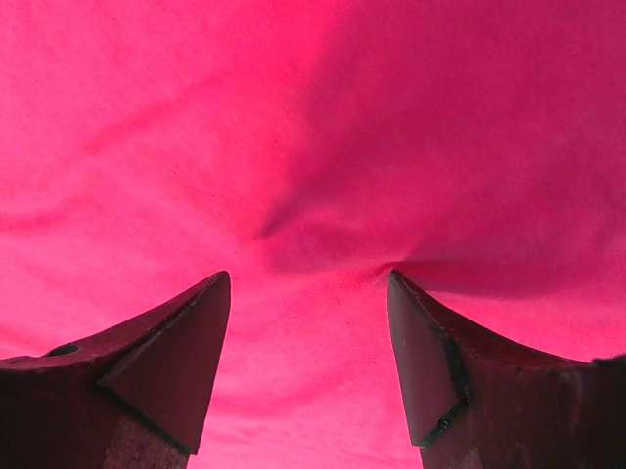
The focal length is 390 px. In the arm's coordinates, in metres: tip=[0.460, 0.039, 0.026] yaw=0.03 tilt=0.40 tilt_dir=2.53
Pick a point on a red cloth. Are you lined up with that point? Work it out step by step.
Red cloth: at (303, 147)
Where the gripper would land: (314, 266)
Offset right in the image ≈ -0.002 m
Offset up in the image ≈ 0.051 m
Image right, in the arm's axes = (cos(yaw), sin(yaw)) = (cos(0.03), sin(0.03)) = (1.000, 0.030)
Image up, in the arm's axes = (-sin(yaw), cos(yaw)) = (-0.030, 1.000)
Move = offset right * image right + offset up * image up = -0.002 * (1.000, 0.030) + 0.051 * (-0.030, 1.000) = (-0.004, 0.051) m
New position = tip + move = (0.460, 0.039) + (-0.004, 0.051) = (0.456, 0.090) m
Distance to move = sqrt((-0.004)^2 + 0.051^2) = 0.051 m
Lined up (within 0.02 m)? 0.051 >= 0.02, so no
